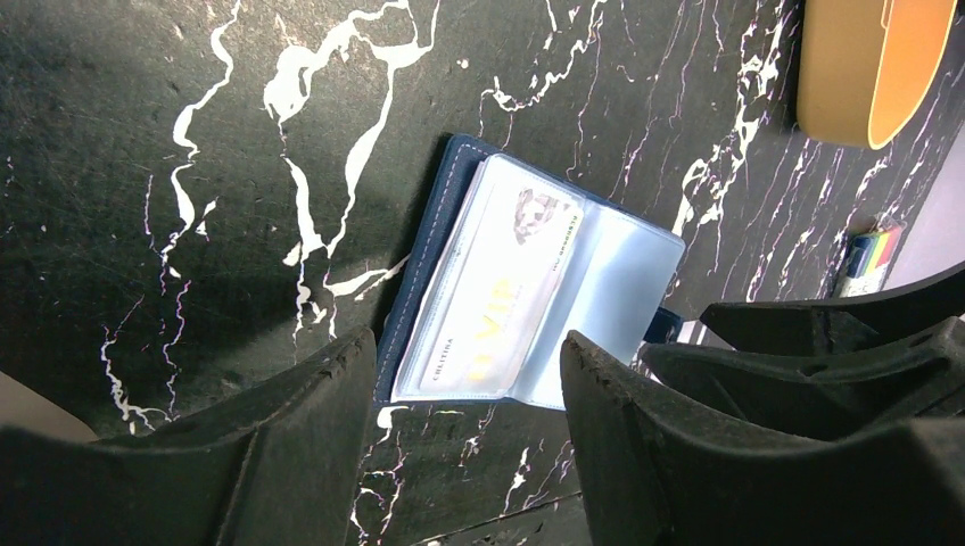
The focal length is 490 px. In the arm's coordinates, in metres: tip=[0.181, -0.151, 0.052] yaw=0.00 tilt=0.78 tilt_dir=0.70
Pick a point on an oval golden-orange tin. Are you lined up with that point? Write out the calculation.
Oval golden-orange tin: at (866, 68)
Where the gripper would land, going straight down: (407, 295)
Error right in the picture ≈ 0.260 m
Error up in the picture ≈ 0.076 m
Picture right, in the arm's axes = (cos(yaw), sin(yaw)) = (cos(0.00), sin(0.00)) = (1.000, 0.000)
Picture up, in the arm's axes = (-sin(yaw), cos(yaw)) = (0.000, 1.000)
Move = error right · picture right + error up · picture up = 0.260 · (1.000, 0.000) + 0.076 · (0.000, 1.000) = (0.260, 0.076) m
Goal = tip + move = (0.181, -0.151) + (0.260, 0.076) = (0.441, -0.075) m
Distance to move = √(0.260² + 0.076²) = 0.271 m
Lined up (within 0.02 m)? 0.271 ≥ 0.02, so no
